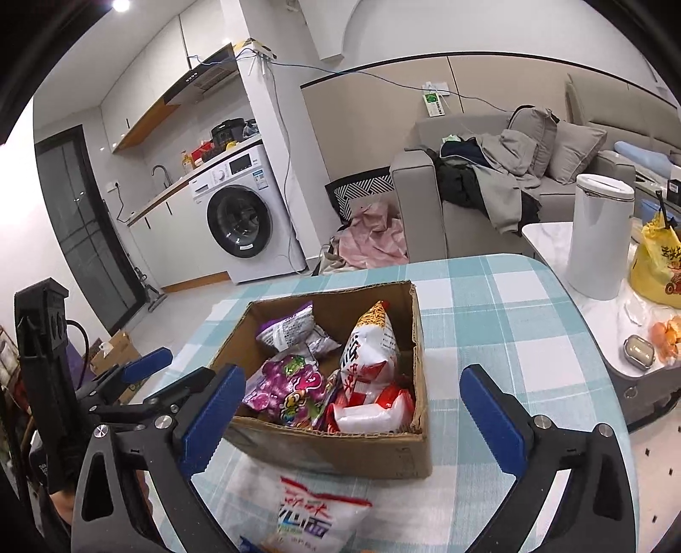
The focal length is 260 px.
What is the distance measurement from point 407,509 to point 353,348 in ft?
0.52

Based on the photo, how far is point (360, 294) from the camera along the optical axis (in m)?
0.27

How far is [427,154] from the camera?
1.38 metres

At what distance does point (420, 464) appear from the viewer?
6.02 inches

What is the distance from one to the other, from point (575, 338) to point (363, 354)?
27.8 centimetres

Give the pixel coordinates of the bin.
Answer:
(600, 238)

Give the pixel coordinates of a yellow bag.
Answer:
[656, 264]

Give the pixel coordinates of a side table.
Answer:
(596, 315)

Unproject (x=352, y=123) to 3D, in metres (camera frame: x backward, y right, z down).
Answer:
(-1.742, -0.004, -1.353)

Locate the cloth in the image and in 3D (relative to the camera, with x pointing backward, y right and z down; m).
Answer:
[511,323], at (-0.304, 0.213, 0.039)

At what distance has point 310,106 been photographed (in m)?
1.69

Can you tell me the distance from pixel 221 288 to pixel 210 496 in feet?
6.50

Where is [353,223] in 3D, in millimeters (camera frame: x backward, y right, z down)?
(-2091, 0, -583)

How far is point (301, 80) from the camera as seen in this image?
1555 millimetres

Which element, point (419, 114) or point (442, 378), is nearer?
point (442, 378)

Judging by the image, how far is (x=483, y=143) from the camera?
125.2 cm

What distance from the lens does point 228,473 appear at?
23.2cm

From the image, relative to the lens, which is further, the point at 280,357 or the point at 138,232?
the point at 138,232

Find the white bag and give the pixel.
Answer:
(315,519)

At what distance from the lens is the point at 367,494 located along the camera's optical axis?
7.35 inches

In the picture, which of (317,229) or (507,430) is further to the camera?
(317,229)

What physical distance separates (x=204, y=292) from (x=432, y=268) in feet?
6.89

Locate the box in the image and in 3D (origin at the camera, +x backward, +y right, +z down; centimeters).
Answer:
(341, 451), at (-15.3, -0.8, 10.5)
